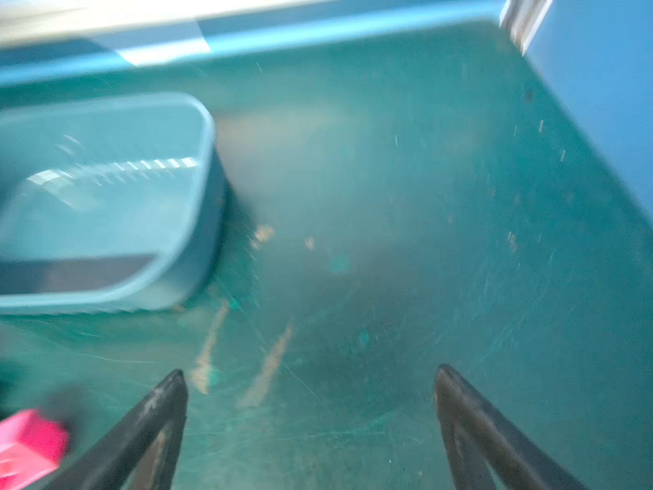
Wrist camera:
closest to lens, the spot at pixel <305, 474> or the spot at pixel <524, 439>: the spot at pixel <524, 439>
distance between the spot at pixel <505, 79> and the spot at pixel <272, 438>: 15.0 inches
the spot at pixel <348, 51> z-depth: 13.1 inches
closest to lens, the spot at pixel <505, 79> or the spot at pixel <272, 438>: the spot at pixel <272, 438>
